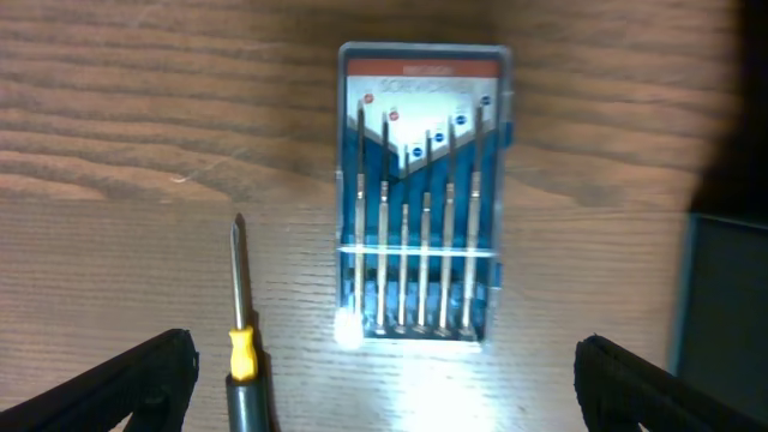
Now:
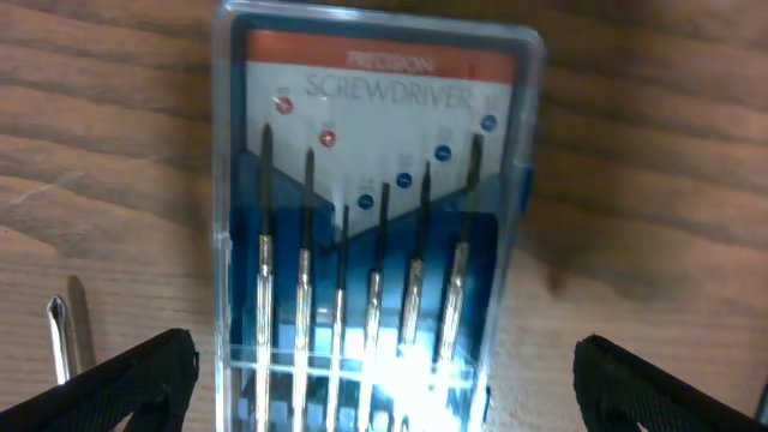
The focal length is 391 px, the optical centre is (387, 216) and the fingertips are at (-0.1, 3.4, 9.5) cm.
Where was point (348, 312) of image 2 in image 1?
[410, 219]
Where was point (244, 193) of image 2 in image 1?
[349, 150]
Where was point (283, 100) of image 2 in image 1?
[368, 95]
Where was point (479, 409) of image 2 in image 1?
[494, 277]
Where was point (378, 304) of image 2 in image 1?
[429, 211]
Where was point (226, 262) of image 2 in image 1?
[338, 190]
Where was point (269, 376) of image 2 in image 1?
[363, 262]
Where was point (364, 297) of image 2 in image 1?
[419, 209]
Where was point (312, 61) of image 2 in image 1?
[384, 73]
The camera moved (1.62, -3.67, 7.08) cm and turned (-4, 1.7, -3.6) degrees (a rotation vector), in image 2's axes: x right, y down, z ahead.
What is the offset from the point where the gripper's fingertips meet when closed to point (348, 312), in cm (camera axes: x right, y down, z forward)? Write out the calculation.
Match in image 1: (410, 219)
Lens distortion: small
With the camera's turn undone = (410, 219) rotated by (4, -1.7, 3.6) degrees = (399, 193)
Shift in y = 193 - 312 = -119 px
Pixels from centre = 193 - 216 = -23 px
Depth = (focal length * move down - pixels from centre * move ahead) / shift = (391 * (-3.67) - (-23) * 7.08) / (-119) = (-1434.97 - (-162.84)) / (-119) = -1272.13 / (-119) = 10.7 cm
Right of the camera = (x - centre x) * depth / focal length = (348 - 387) * 10.7 / 391 = -1.1 cm
Down from the camera = (y - centre y) * depth / focal length = (312 - 216) * 10.7 / 391 = 2.6 cm
From the fingertips = (right, down, depth) - fingertips = (-1.1, 2.6, 10.7) - (-0.1, 3.4, 9.5) = (-1.0, -0.8, 1.2) cm
Between the fingers? maybe
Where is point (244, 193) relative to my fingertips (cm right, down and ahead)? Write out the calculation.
Match in image 1: (349, 150)
Lens distortion: small
With the camera's turn undone = (349, 150) rotated by (4, -1.7, 3.6) degrees = (342, 119)
Shift in x = 342 - 244 = 98 px
Pixels from centre = 342 - 387 = -45 px
Depth = (focal length * move right - pixels from centre * move ahead) / shift = (391 * 1.62 - (-45) * 7.08) / 98 = (633.42 - (-318.6)) / 98 = 952.02 / 98 = 9.7 cm
Right of the camera = (x - centre x) * depth / focal length = (244 - 387) * 9.7 / 391 = -3.5 cm
Down from the camera = (y - centre y) * depth / focal length = (193 - 216) * 9.7 / 391 = -0.6 cm
From the fingertips = (right, down, depth) - fingertips = (-3.5, -0.6, 9.7) - (-0.1, 3.4, 9.5) = (-3.4, -4.0, 0.2) cm
Between the fingers? no
